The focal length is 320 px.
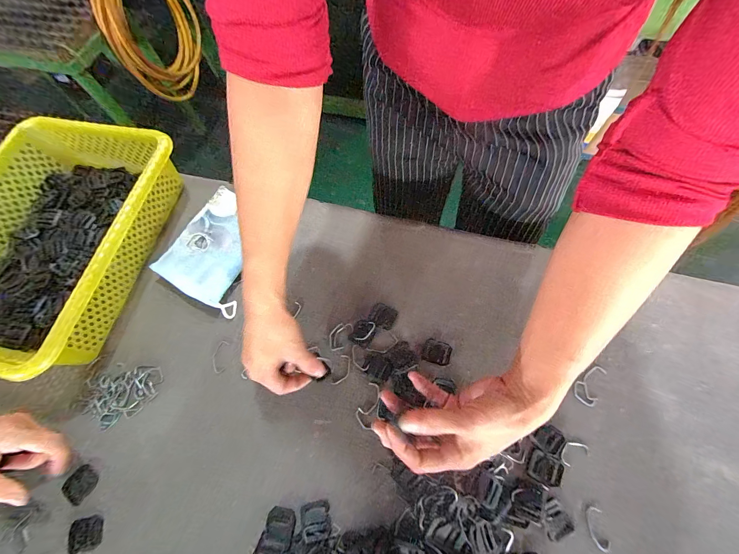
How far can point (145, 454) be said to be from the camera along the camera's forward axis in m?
0.382

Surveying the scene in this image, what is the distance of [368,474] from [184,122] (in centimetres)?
147.7

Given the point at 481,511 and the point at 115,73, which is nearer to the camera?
the point at 481,511

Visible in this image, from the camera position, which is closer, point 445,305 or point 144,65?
point 445,305

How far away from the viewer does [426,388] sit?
308 millimetres

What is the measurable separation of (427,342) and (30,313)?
0.536m

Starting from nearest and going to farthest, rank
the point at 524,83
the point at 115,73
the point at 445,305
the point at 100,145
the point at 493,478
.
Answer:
the point at 524,83 < the point at 493,478 < the point at 445,305 < the point at 100,145 < the point at 115,73

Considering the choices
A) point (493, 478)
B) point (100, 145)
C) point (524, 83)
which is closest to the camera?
point (524, 83)

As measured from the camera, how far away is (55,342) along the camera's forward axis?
351mm

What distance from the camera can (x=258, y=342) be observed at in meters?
0.317

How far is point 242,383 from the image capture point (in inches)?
15.95

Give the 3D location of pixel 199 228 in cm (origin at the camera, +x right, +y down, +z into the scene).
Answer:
(-24.7, -7.1, 46.0)

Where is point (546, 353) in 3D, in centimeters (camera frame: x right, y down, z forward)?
(14.5, 6.3, 26.0)

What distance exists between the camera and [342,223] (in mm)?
484

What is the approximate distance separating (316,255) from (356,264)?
0.061 metres

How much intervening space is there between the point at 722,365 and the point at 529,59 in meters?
0.435

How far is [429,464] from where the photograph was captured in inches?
10.57

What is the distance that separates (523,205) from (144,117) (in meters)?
1.303

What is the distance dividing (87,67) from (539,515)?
4.638 ft

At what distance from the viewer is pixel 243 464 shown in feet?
1.221

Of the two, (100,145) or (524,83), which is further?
(100,145)

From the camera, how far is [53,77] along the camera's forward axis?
1478mm

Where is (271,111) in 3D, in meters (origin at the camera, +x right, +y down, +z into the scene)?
(-0.085, -0.143, 0.273)
